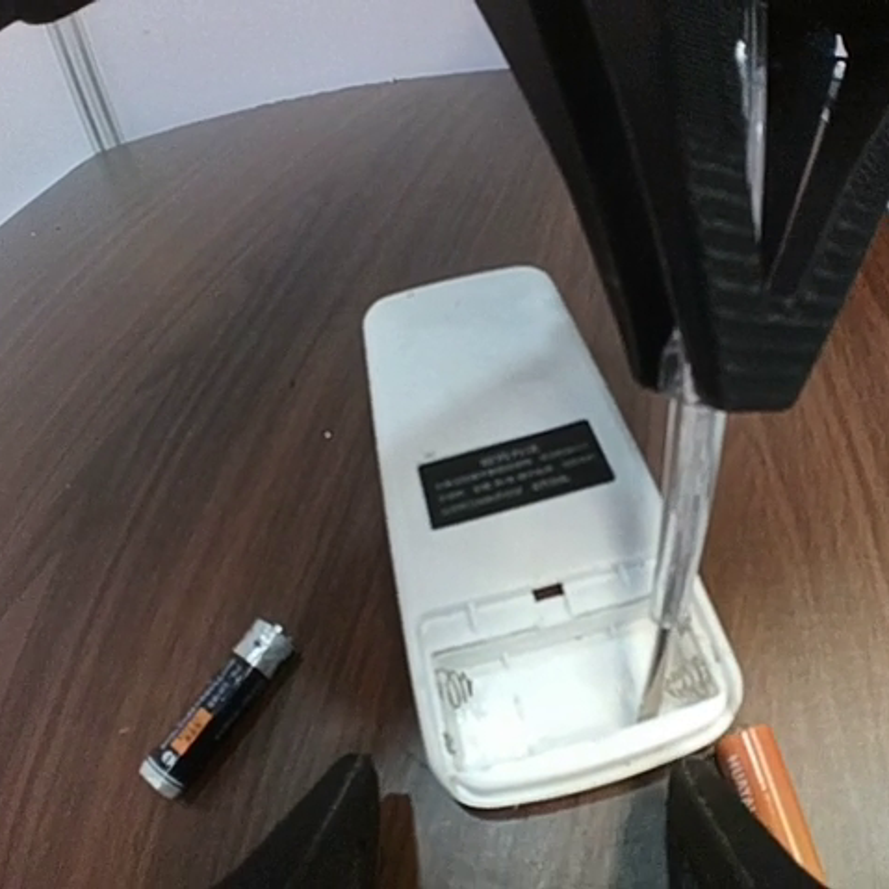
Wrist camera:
Operator: Aligning with the orange battery at (748, 756). Lateral correction? Vertical correction? Measure in metres. Round it. Reply in plain English.
Robot: I'd say 0.04 m to the right and 0.01 m up.
